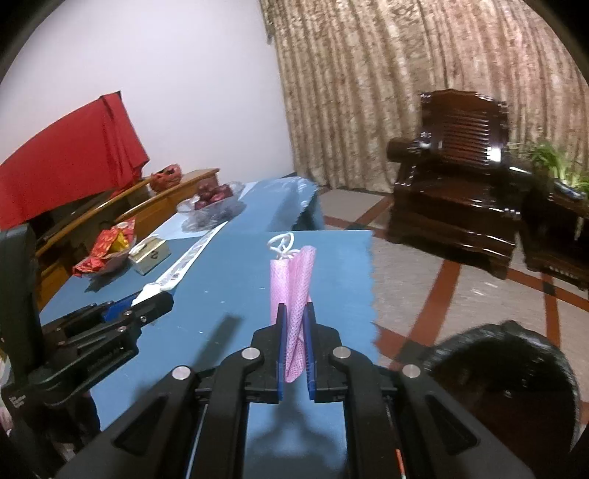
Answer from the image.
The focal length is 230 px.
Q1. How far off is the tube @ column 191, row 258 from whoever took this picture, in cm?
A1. 19.9 cm

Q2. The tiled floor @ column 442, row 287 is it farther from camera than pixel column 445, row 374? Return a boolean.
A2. true

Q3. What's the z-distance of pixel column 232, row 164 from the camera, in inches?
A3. 79.4 in

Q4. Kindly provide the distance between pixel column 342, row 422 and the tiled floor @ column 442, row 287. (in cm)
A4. 99.7 cm

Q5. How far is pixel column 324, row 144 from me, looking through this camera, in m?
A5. 2.204 m

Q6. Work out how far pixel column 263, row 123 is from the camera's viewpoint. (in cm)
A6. 212.4 cm

